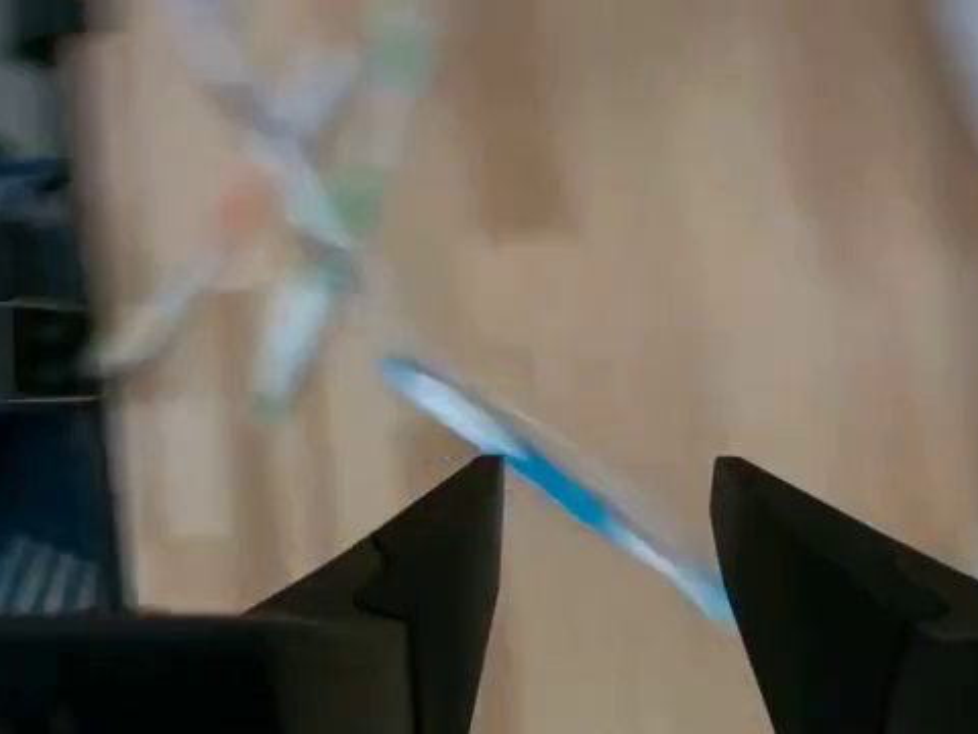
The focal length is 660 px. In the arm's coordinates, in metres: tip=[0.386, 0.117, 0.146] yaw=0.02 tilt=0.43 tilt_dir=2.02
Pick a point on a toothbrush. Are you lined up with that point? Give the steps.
Toothbrush: pixel (540, 478)
Going straight down, the gripper lands at: (648, 428)
Error right in the image ~ -0.043 m
Error up in the image ~ -0.021 m
Image right, in the arm's axes = (cos(yaw), sin(yaw)) = (cos(0.02), sin(0.02)) = (1.000, 0.020)
Image up, in the arm's axes = (-sin(yaw), cos(yaw)) = (-0.020, 1.000)
Move = error right * image right + error up * image up = -0.043 * (1.000, 0.020) + (-0.021) * (-0.020, 1.000) = (-0.043, -0.022) m
New position = tip + move = (0.386, 0.117) + (-0.043, -0.022) = (0.343, 0.095) m
Distance to move = sqrt((-0.043)**2 + (-0.022)**2) = 0.048 m
Lined up (within 0.02 m)? 0.048 >= 0.02, so no
